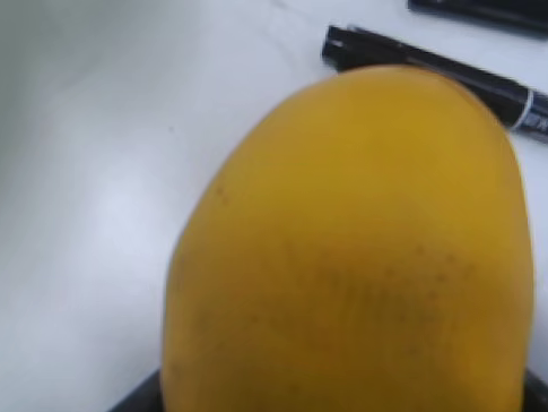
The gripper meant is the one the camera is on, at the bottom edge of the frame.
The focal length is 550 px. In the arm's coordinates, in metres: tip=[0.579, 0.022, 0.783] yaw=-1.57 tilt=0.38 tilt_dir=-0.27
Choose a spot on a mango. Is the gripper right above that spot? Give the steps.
Mango: at (353, 305)
Where the gripper would land: (338, 398)
Error right in the picture ≈ -0.004 m
Error up in the picture ≈ 0.025 m
Picture right, in the arm's axes = (cos(yaw), sin(yaw)) = (cos(-1.57), sin(-1.57)) = (0.001, -1.000)
Picture up, in the arm's axes = (-sin(yaw), cos(yaw)) = (1.000, 0.001)
Move = error right * picture right + error up * picture up = -0.004 * (0.001, -1.000) + 0.025 * (1.000, 0.001) = (0.025, 0.004) m
New position = tip + move = (0.579, 0.022) + (0.025, 0.004) = (0.604, 0.026) m
Distance to move = sqrt(0.025^2 + 0.004^2) = 0.025 m
Lined up (within 0.02 m)? 0.025 >= 0.02, so no
